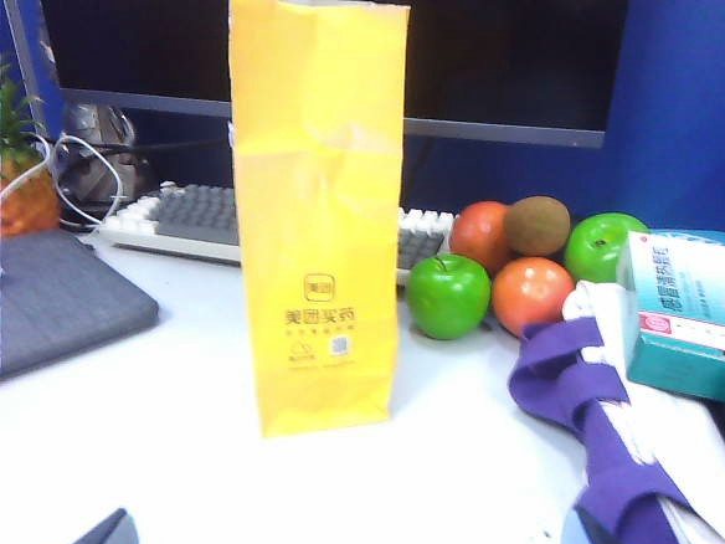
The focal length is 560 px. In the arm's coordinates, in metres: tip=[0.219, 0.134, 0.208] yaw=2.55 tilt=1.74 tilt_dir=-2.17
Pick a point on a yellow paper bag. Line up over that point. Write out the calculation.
Yellow paper bag: pixel (318, 71)
Spot straight below the gripper: below the picture
Offset right in the picture ≈ -0.042 m
Offset up in the picture ≈ 0.250 m
Picture right, in the arm's axes = (cos(yaw), sin(yaw)) = (cos(2.55), sin(2.55)) = (-0.830, 0.558)
Picture up, in the arm's axes = (-sin(yaw), cos(yaw)) = (-0.558, -0.830)
Move = offset right × picture right + offset up × picture up = -0.042 × (-0.830, 0.558) + 0.250 × (-0.558, -0.830) = (-0.105, -0.231) m
Target = tip + move = (0.219, 0.134) + (-0.105, -0.231) = (0.114, -0.097) m
Length of the move = √((-0.105)² + (-0.231)²) = 0.254 m
Already lined up (within 0.02 m)? 0.254 ≥ 0.02, so no
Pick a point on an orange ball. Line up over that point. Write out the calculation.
Orange ball: pixel (530, 288)
Spot straight below the gripper: below the picture
Offset right in the picture ≈ 0.116 m
Offset up in the picture ≈ 0.395 m
Picture right, in the arm's axes = (cos(yaw), sin(yaw)) = (cos(2.55), sin(2.55)) = (-0.830, 0.558)
Picture up, in the arm's axes = (-sin(yaw), cos(yaw)) = (-0.558, -0.830)
Move = offset right × picture right + offset up × picture up = 0.116 × (-0.830, 0.558) + 0.395 × (-0.558, -0.830) = (-0.317, -0.263) m
Target = tip + move = (0.219, 0.134) + (-0.317, -0.263) = (-0.098, -0.129) m
Length of the move = √((-0.317)² + (-0.263)²) = 0.412 m
Already lined up (within 0.02 m)? 0.412 ≥ 0.02, so no
